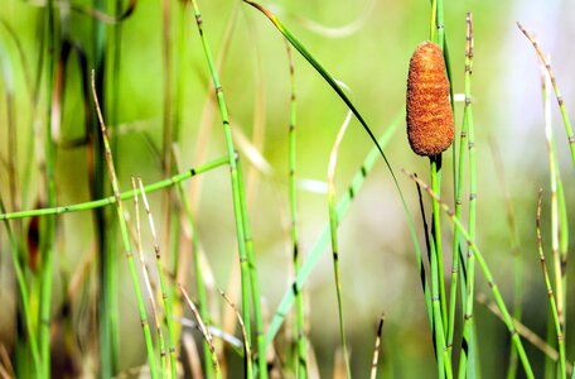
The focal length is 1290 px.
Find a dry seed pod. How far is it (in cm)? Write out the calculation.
Pixel: (429, 101)
Edges: (426, 41), (430, 156)
Apparent size = √((430 − 426)² + (156 − 41)²) = 115 px
Real size ≈ 4.5 cm
Depth = focal length × real size / apparent size = 1290 × 4.5 / 115 = 50.5 cm
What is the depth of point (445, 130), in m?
0.506
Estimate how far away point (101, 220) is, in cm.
71.8
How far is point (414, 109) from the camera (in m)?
0.504
